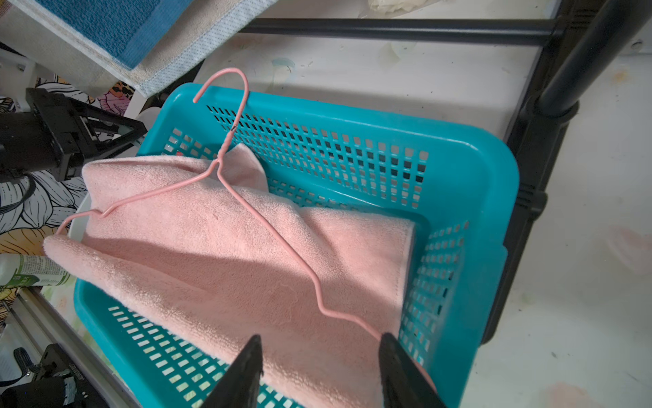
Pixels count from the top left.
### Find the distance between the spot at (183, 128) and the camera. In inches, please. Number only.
11.3

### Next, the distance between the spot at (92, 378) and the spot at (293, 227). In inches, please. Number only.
15.9

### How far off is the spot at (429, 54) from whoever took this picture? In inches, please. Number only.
11.1

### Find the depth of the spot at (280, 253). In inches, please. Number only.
9.1

